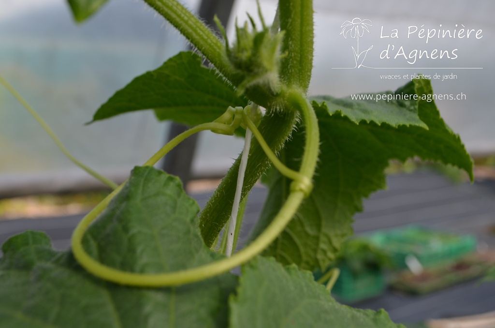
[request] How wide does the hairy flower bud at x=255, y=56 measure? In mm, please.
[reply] about 15 millimetres
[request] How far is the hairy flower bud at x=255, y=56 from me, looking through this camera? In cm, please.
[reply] about 21.1 centimetres
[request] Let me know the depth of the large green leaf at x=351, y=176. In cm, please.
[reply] about 31.0 centimetres
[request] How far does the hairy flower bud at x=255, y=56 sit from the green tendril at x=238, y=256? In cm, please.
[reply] about 5.8 centimetres
